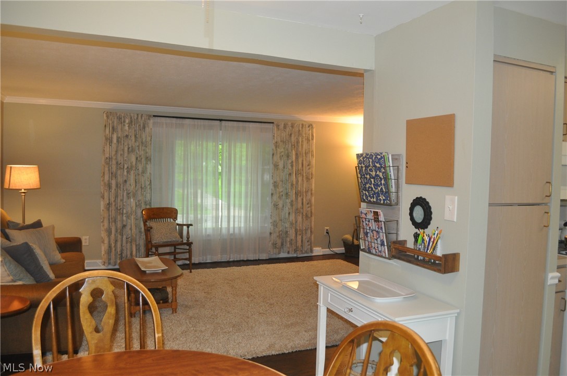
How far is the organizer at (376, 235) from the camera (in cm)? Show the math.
Opposite edges: (387, 219), (387, 259)
Actual span ≈ 24.7 cm
Span in pixels = 259 − 219 = 40 px
Focal length ≈ 420 px
Distance = focal length × actual span / span in pixels = 420 × 24.7 / 40 = 259.4 cm
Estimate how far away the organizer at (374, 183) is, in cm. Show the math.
Opposite edges: (357, 185), (398, 185)
Actual span ≈ 25.9 cm
Span in pixels = 398 − 357 = 41 px
Distance = focal length × actual span / span in pixels = 420 × 25.9 / 41 = 265.3 cm
